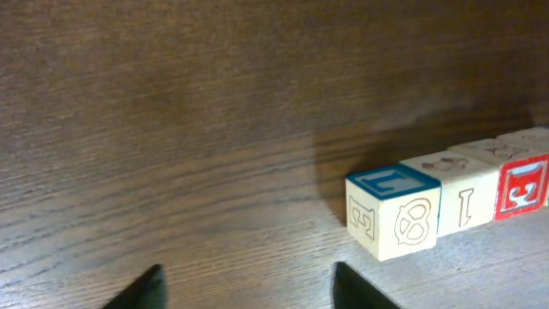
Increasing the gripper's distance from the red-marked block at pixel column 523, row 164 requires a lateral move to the left.
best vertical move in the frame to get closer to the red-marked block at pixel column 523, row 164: up
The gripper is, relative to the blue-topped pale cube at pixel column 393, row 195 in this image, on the left.
